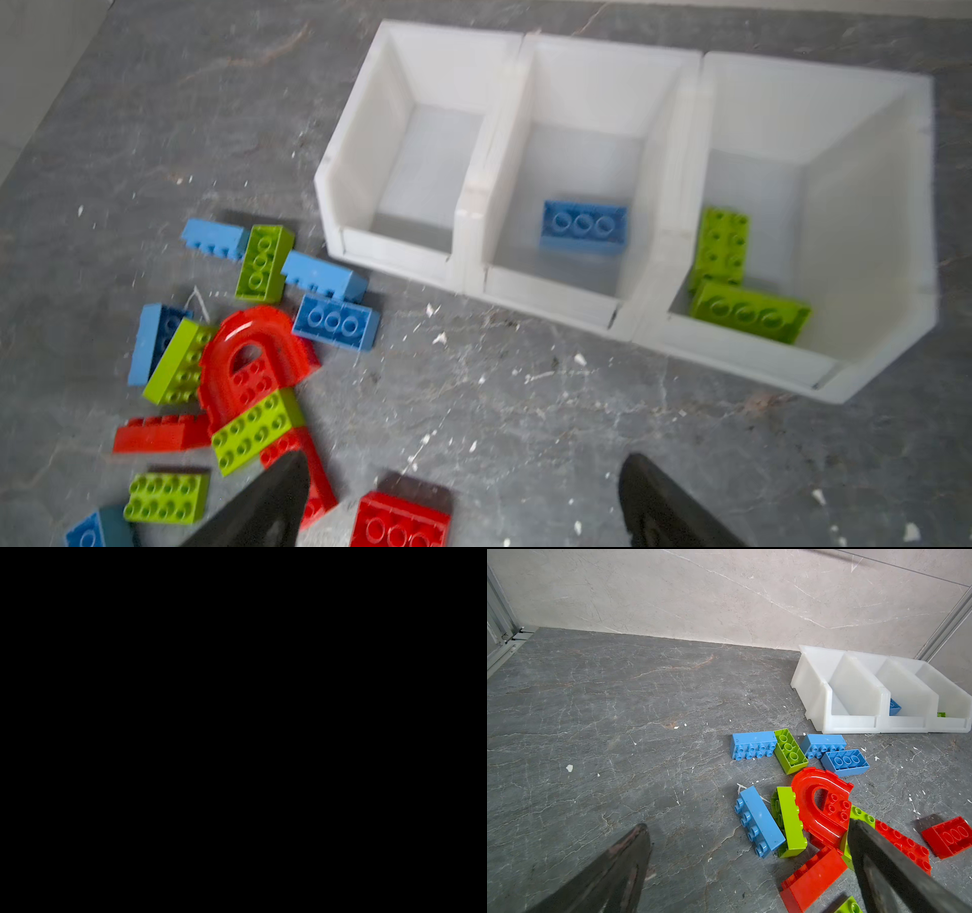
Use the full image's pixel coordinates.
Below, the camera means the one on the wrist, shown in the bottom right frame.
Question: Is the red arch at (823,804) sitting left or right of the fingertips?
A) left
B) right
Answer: B

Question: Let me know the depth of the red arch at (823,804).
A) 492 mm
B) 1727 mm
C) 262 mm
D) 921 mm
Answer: C

